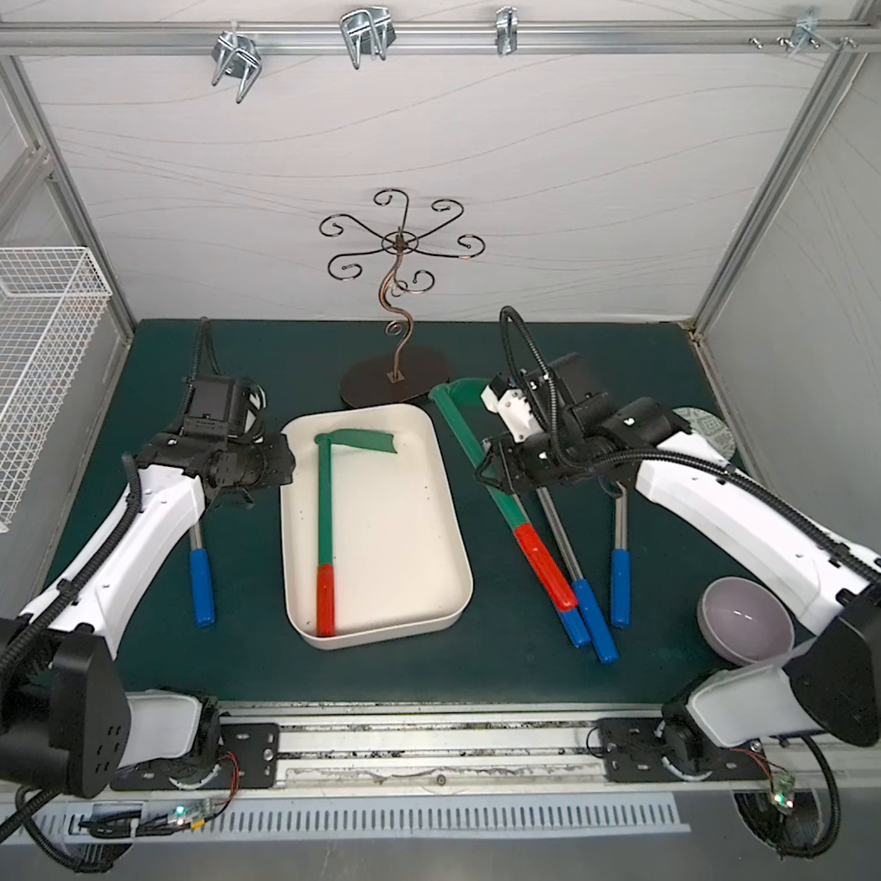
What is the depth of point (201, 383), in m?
0.671
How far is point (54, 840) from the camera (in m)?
0.701
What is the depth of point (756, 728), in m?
0.580
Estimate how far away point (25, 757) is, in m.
0.422
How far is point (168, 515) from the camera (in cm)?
53.3
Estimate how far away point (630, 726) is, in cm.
77.2
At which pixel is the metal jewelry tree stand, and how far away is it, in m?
(398, 240), 0.909 m
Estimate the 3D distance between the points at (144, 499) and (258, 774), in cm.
43.2
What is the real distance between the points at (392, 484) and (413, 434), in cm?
9.8
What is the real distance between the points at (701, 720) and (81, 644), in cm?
61.3
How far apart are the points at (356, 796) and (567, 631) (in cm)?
34.5
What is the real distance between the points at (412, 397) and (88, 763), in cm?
76.7
